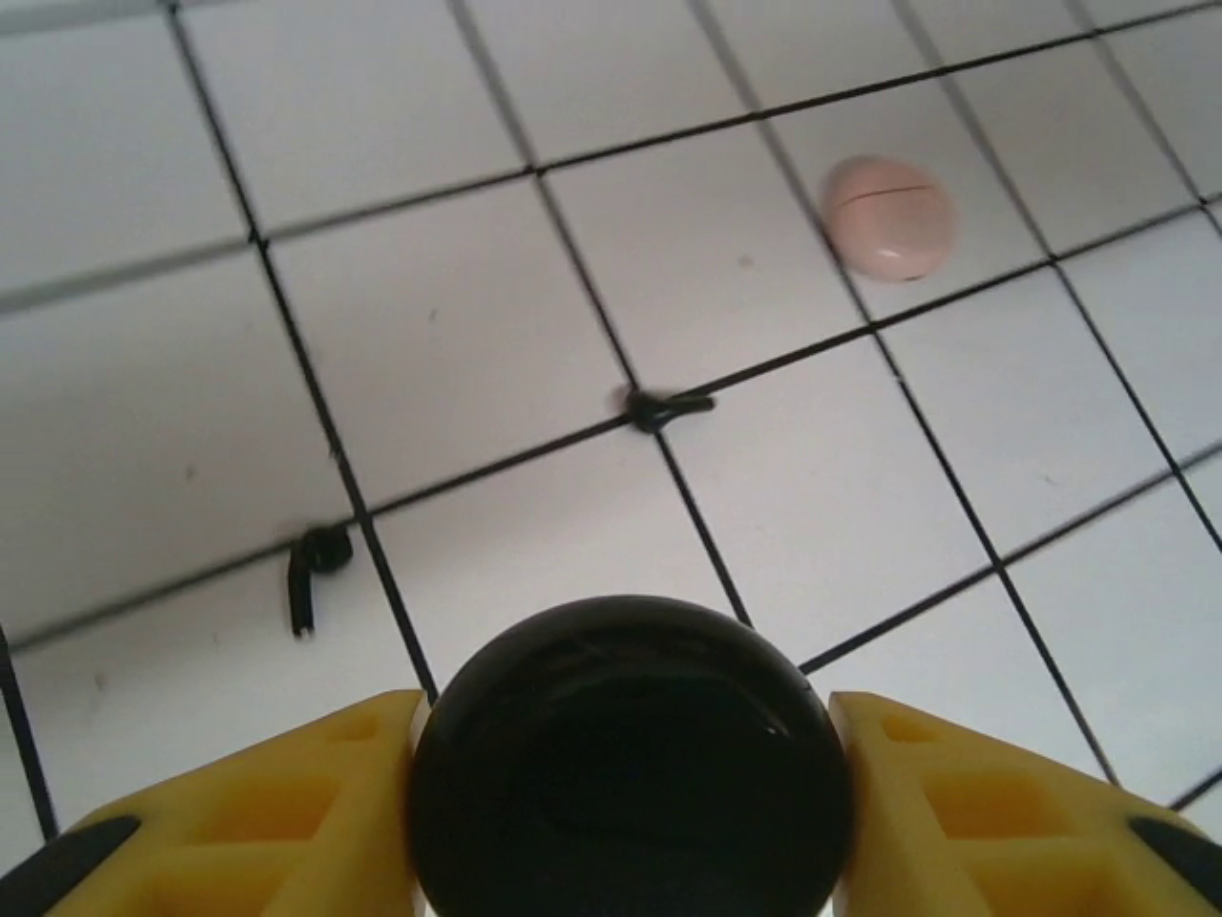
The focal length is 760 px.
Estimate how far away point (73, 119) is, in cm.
24.6
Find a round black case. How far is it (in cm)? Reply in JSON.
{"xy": [631, 765], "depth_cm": 7.3}
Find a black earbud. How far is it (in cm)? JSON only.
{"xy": [306, 574], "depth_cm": 22.0}
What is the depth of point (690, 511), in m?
0.256
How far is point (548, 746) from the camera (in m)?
0.073
